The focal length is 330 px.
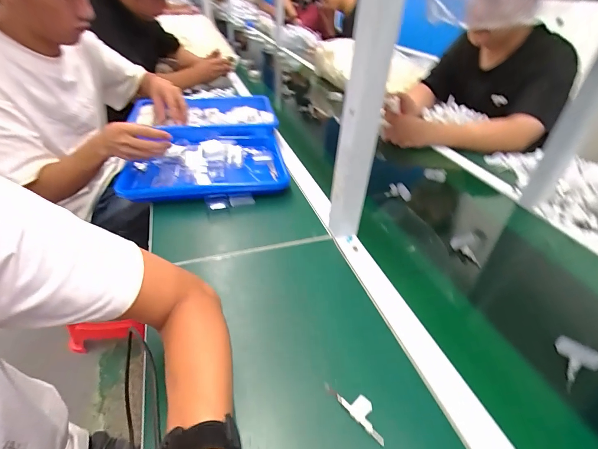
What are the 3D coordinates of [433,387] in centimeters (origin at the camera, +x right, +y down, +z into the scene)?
(14.5, 17.5, 35.6)

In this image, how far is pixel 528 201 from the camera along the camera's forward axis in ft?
2.180

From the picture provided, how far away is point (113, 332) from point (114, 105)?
2.402ft

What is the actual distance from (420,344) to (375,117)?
289mm

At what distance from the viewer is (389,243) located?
142.7cm

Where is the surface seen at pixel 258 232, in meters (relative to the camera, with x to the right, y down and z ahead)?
(-0.076, 0.015, 0.620)

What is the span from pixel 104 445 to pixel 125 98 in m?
0.969

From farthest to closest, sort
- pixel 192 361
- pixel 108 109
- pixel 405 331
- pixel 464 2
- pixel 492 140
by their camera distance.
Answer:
pixel 108 109 → pixel 492 140 → pixel 464 2 → pixel 405 331 → pixel 192 361

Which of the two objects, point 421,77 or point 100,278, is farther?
point 421,77

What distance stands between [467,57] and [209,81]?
3.064 ft

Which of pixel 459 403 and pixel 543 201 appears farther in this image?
pixel 543 201

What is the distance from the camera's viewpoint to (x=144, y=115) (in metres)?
0.931

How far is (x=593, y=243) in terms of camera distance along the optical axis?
0.580m

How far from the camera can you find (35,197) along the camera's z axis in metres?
0.234

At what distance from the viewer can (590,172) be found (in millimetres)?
644

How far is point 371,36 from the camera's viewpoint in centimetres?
35.2

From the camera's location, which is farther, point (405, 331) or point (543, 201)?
point (543, 201)

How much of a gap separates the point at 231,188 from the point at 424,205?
84.7 cm

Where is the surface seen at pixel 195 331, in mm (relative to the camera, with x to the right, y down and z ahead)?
(-95, 97, 301)

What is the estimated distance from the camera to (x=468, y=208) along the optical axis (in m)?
1.870

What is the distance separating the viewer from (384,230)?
1.375 meters

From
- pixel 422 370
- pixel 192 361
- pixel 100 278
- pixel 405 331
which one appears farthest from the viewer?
pixel 405 331

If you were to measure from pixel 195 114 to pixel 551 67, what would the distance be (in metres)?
0.966
